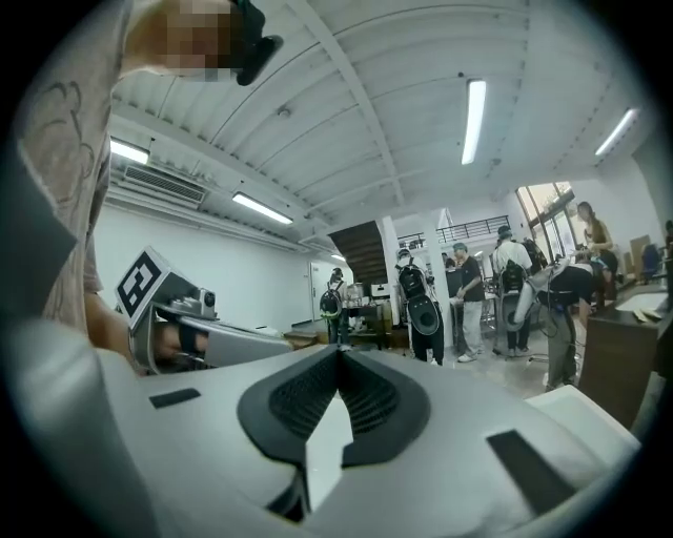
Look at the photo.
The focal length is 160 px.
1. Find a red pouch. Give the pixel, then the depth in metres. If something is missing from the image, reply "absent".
absent
2. Please report the distance between the lens and the plain white wall located at (252,299). Use metres. Just the number. If something is missing from the image, reply "absent".
3.41
